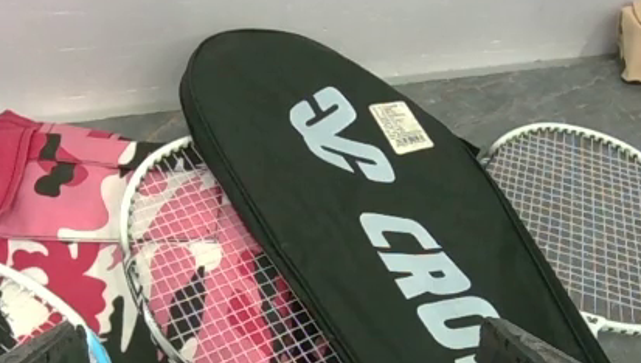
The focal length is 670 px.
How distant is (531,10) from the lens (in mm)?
714

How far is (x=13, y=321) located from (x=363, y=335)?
8.68 inches

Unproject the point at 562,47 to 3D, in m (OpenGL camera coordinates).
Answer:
(0.264, 0.145, -0.766)

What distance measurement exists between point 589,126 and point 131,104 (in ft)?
1.438

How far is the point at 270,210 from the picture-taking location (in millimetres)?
454

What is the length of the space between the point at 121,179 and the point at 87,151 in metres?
0.039

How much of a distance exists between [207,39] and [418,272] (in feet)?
0.869

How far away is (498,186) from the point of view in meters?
0.551

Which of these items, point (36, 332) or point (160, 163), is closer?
point (36, 332)

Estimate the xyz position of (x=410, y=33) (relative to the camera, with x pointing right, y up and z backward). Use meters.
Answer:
(0.087, 0.144, -0.683)

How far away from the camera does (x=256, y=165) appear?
480mm

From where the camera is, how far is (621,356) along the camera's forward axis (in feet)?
1.608

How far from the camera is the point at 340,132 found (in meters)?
0.557

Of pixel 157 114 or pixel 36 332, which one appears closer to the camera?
pixel 36 332

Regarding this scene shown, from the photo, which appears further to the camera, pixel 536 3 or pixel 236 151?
pixel 536 3

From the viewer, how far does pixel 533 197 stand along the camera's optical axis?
1.915 ft

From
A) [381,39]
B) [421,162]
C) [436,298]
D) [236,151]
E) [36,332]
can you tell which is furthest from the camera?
[381,39]

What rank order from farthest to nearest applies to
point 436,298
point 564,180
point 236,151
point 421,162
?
point 564,180 → point 421,162 → point 236,151 → point 436,298

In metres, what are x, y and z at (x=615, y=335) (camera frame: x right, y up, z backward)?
(0.219, -0.116, -0.501)

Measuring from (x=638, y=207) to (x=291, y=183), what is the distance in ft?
1.046

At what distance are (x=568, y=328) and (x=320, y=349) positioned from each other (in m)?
0.174

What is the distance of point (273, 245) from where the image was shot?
17.15 inches

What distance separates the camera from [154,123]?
0.599m
